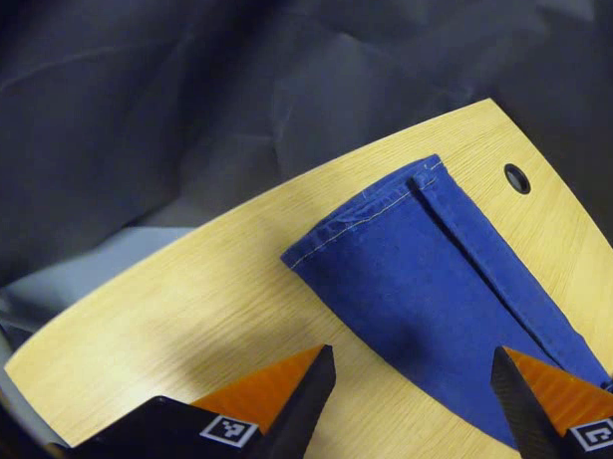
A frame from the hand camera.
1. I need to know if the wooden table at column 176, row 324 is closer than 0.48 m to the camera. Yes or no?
yes
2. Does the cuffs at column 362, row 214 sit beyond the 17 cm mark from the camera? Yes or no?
yes
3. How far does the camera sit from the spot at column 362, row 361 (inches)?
9.0 in
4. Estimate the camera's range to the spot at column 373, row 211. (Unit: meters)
0.289 m
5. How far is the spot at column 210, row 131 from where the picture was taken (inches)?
29.0 in
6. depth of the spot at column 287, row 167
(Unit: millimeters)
809 mm
